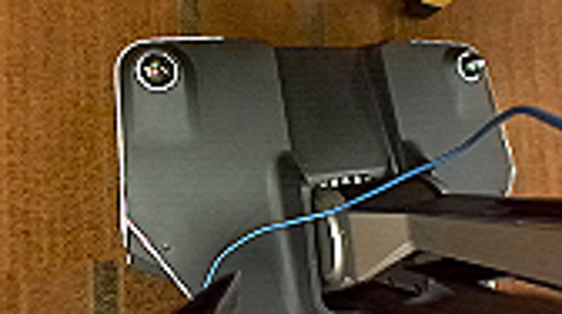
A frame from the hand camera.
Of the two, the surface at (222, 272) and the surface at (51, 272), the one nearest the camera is the surface at (222, 272).
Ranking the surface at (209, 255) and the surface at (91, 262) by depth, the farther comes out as the surface at (91, 262).
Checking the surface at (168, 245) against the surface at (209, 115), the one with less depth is the surface at (168, 245).
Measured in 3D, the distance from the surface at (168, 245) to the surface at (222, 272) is 7.4 cm.
